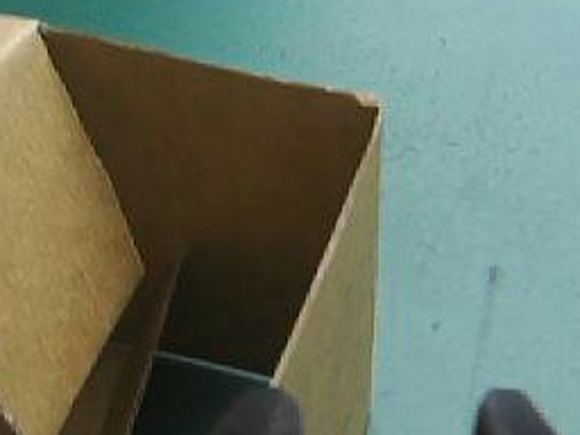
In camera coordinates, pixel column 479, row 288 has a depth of 492 millimeters.
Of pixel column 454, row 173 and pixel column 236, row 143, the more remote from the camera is pixel column 454, row 173.
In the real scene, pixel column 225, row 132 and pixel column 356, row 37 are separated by 275 millimeters, point to point.
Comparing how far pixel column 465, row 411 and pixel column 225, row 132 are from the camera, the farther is pixel column 465, row 411.
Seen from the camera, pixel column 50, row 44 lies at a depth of 309 millimeters.
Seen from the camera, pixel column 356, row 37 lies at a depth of 584 millimeters.
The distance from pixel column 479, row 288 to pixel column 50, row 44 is 248 millimeters.
